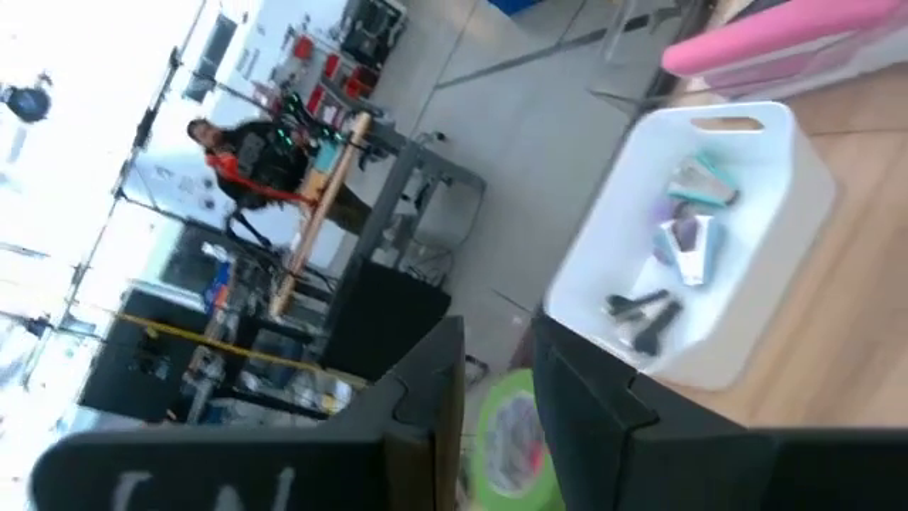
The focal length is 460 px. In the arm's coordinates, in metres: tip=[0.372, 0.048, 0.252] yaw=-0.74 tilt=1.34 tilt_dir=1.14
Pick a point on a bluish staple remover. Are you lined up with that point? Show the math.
Bluish staple remover: at (690, 239)
Going straight down, the gripper lands: below the image
Error right in the image ≈ -0.011 m
Error up in the image ≈ 0.224 m
Image right, in the arm's axes = (cos(yaw), sin(yaw)) = (cos(-0.74), sin(-0.74)) = (0.738, -0.674)
Image up, in the arm's axes = (-sin(yaw), cos(yaw)) = (0.674, 0.738)
Move = error right × image right + error up × image up = -0.011 × (0.738, -0.674) + 0.224 × (0.674, 0.738) = (0.143, 0.173) m
New position = tip + move = (0.372, 0.048) + (0.143, 0.173) = (0.515, 0.221) m
Length of the move = √(0.143² + 0.173²) = 0.224 m
Lined up (within 0.02 m)? 0.224 ≥ 0.02, so no
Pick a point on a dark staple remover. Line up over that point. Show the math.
Dark staple remover: at (647, 342)
Going straight down, the gripper lands: below the image
Error right in the image ≈ -0.080 m
Error up in the image ≈ 0.163 m
Image right, in the arm's axes = (cos(yaw), sin(yaw)) = (cos(-0.74), sin(-0.74)) = (0.738, -0.674)
Image up, in the arm's axes = (-sin(yaw), cos(yaw)) = (0.674, 0.738)
Move = error right × image right + error up × image up = -0.080 × (0.738, -0.674) + 0.163 × (0.674, 0.738) = (0.051, 0.174) m
New position = tip + move = (0.372, 0.048) + (0.051, 0.174) = (0.423, 0.222) m
Length of the move = √(0.051² + 0.174²) = 0.181 m
Lined up already (within 0.02 m)? 0.181 ≥ 0.02, so no
